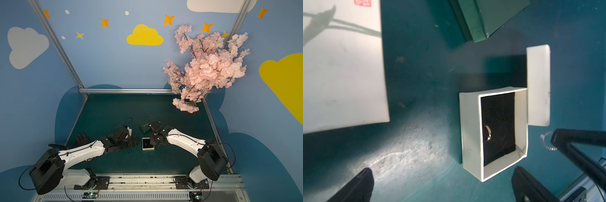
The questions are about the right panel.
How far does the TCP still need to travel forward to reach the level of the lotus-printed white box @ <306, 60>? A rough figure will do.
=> roughly 0.01 metres
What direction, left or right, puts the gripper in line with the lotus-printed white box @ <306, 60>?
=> left
